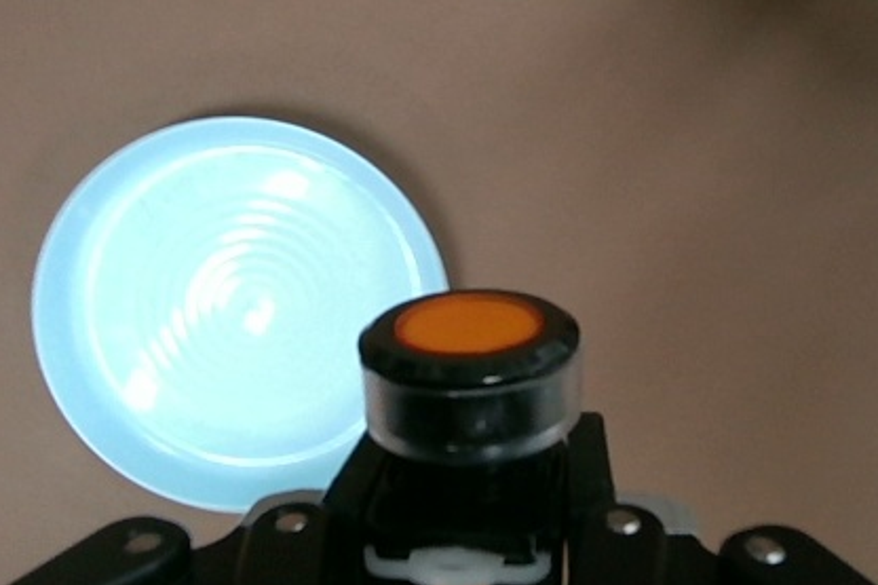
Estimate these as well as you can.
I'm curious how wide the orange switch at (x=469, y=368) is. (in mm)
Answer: 32 mm
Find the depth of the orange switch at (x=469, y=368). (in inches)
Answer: 5 in
